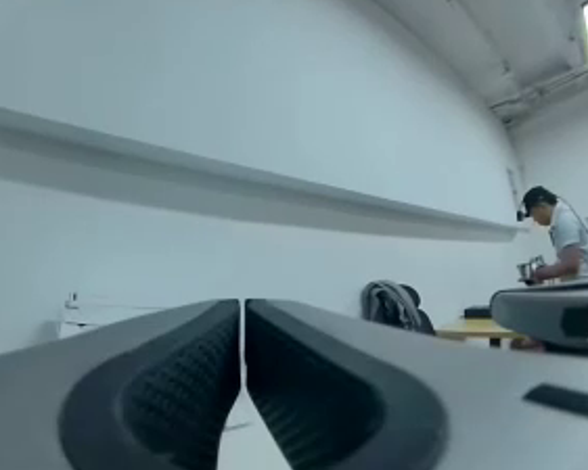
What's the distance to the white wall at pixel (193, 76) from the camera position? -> 0.898 m
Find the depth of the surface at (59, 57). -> 0.609 m
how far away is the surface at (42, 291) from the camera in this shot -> 0.715 m
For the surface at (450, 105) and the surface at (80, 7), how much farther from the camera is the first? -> 1.931 m
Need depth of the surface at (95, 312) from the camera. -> 0.728 m
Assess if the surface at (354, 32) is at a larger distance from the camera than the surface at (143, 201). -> yes
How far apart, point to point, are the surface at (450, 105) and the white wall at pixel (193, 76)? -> 2.487 m
